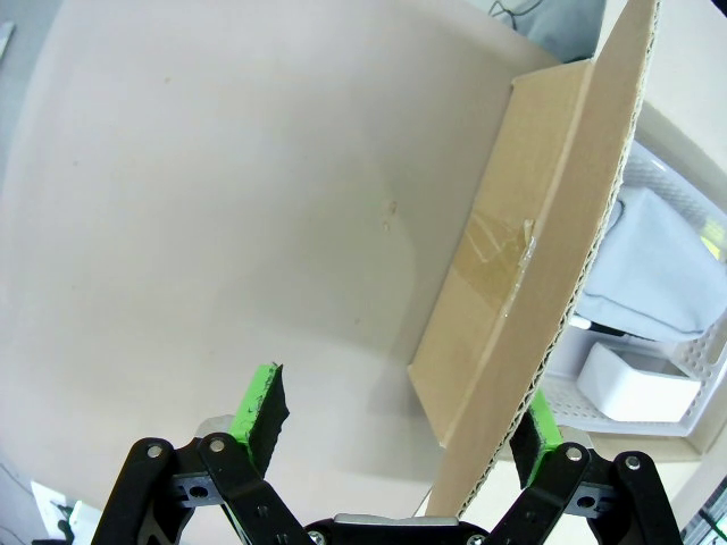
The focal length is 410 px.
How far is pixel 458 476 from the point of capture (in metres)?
0.158

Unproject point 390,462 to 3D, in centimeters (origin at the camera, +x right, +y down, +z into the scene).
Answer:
(2.5, 17.6, 36.9)

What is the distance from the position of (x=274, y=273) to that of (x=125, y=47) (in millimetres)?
210

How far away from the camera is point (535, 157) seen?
0.217m

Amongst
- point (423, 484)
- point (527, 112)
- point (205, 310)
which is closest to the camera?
point (527, 112)

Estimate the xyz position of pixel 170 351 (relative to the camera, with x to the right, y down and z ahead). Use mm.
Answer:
(-157, 59, 308)

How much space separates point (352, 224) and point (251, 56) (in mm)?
142

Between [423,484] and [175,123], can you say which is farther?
[423,484]

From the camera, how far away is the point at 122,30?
0.229 metres

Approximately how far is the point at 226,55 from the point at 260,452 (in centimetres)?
25.7

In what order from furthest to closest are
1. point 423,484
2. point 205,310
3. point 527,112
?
point 423,484 → point 205,310 → point 527,112

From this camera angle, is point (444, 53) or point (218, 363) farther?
point (218, 363)

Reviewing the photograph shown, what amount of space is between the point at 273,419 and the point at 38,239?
0.940ft

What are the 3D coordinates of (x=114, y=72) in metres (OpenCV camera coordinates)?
(-0.184, -0.153, 0.239)

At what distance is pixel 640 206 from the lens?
230 mm

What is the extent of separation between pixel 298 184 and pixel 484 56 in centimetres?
17.0

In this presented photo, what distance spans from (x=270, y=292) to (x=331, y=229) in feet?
0.214

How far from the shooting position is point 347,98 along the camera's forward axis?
269 millimetres

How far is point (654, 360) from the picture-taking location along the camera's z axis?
0.323 meters

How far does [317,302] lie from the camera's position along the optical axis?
1.020 feet

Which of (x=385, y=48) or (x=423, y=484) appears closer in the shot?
(x=385, y=48)

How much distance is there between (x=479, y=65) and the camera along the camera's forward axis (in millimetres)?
271

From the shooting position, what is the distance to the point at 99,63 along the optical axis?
23.4cm
